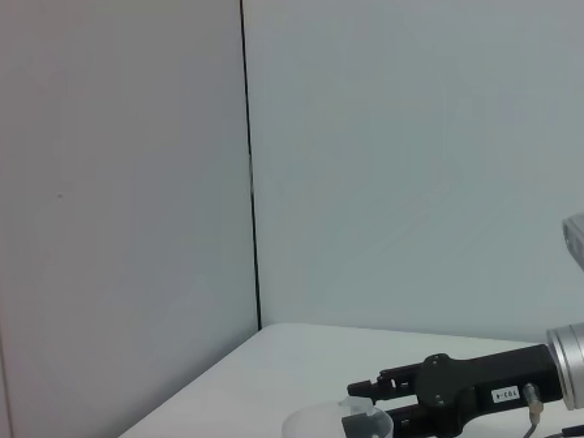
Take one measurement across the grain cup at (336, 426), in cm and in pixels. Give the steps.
True span ≈ 7.1 cm
Opposite edges: (283, 426), (393, 427)
Span in pixels = √((393 - 283)² + (427 - 426)²) = 110 px
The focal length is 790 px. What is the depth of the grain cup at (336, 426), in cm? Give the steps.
Distance = focal length · true span / span in pixels = 790 · 7.1 / 110 = 51.0 cm
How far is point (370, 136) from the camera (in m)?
0.86
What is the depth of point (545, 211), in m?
0.82
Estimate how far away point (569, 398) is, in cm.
52.8
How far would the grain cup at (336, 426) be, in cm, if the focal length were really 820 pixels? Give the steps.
Distance = focal length · true span / span in pixels = 820 · 7.1 / 110 = 52.9 cm
